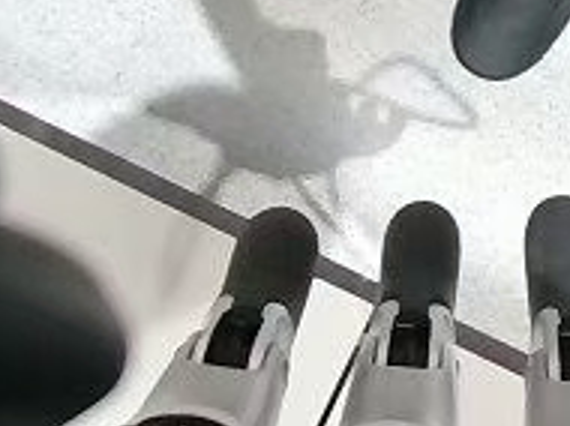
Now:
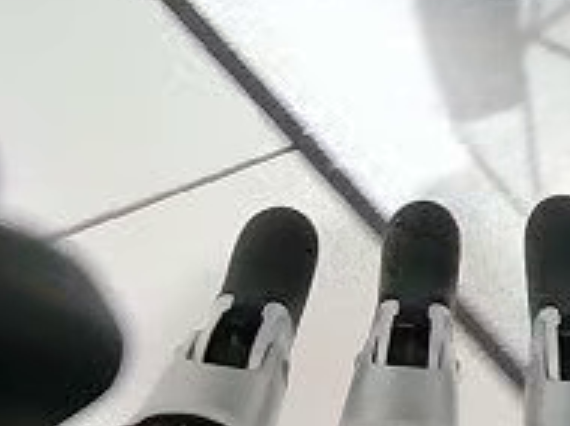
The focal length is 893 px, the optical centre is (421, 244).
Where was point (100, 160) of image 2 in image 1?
hidden
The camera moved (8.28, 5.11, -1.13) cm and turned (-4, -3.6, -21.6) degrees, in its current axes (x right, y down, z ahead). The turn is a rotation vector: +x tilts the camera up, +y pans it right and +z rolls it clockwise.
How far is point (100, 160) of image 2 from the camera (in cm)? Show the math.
In image 1: hidden, so can't triangulate
Depth by eye ~ 39.1 cm
